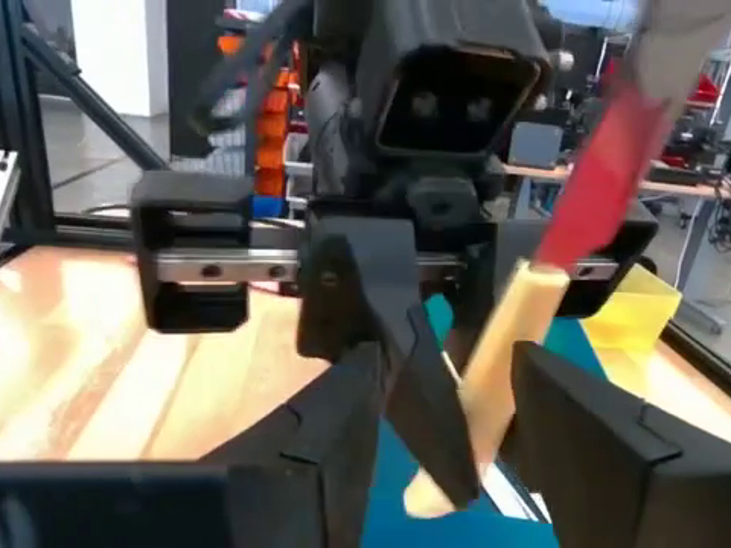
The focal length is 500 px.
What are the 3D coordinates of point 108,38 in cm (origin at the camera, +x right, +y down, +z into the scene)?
(-202.6, -186.7, 403.8)

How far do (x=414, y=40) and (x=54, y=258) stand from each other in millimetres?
562

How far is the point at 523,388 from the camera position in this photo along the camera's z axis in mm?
97

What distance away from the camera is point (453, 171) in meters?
0.17

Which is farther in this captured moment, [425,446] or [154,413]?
[154,413]

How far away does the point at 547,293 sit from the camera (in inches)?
4.15

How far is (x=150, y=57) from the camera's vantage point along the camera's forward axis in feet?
13.38

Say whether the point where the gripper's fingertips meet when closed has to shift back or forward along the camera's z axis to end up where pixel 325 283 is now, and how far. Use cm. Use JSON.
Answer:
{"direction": "forward", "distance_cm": 4.2}

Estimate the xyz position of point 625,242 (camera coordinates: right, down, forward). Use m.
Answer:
(0.102, -0.012, 0.187)

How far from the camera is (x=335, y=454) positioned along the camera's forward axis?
0.07 m

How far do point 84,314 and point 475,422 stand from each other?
438 mm

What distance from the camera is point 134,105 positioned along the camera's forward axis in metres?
4.21

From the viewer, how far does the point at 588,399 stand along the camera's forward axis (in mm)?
74

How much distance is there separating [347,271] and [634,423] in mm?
94

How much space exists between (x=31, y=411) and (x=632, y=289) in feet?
1.90

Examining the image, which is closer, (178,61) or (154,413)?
(154,413)

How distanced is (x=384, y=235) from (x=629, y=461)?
98 millimetres

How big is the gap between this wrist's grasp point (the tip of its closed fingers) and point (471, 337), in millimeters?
55

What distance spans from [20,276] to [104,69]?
170.87 inches

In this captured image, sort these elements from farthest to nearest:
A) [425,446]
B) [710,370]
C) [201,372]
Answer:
[710,370] → [201,372] → [425,446]

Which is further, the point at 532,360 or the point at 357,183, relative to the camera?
the point at 357,183

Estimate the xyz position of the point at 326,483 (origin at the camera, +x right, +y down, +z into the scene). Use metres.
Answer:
(-0.005, 0.026, 0.061)

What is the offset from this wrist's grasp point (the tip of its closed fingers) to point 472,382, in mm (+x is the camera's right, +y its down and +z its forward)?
(9, 7, 11)

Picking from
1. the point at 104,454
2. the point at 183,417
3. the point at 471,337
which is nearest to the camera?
the point at 471,337

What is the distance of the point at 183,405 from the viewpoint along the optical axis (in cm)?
35.6

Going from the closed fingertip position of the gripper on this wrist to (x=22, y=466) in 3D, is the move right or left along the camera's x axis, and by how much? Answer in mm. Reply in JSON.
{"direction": "left", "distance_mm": 42}

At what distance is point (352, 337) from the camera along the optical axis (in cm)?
15.4
